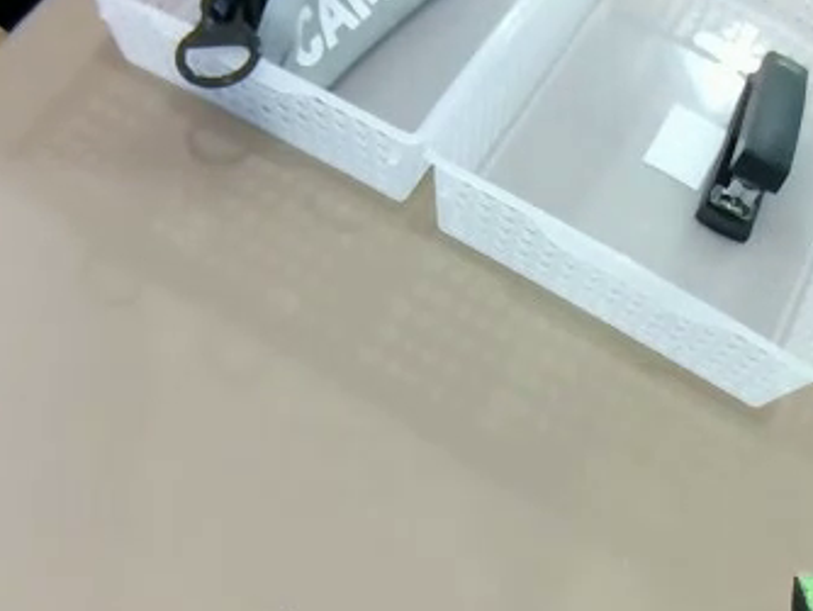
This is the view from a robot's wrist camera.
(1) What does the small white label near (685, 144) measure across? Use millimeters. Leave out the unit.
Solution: 35
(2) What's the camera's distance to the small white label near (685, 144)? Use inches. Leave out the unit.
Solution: 19.2
